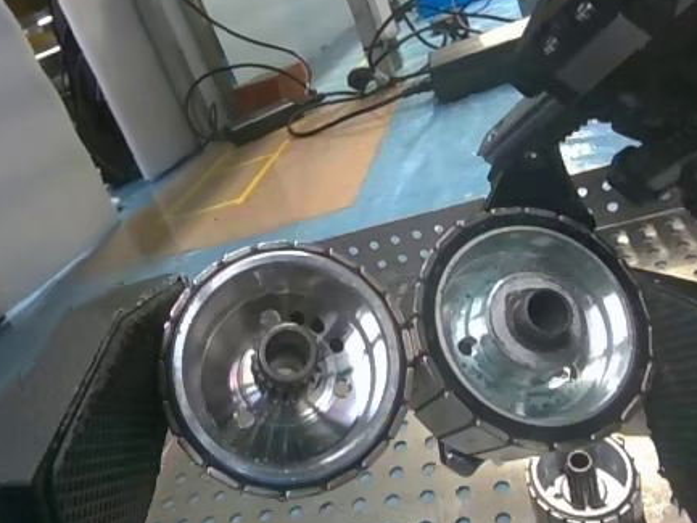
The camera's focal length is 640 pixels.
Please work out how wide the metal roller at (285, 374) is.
It's about 3.2 cm across.
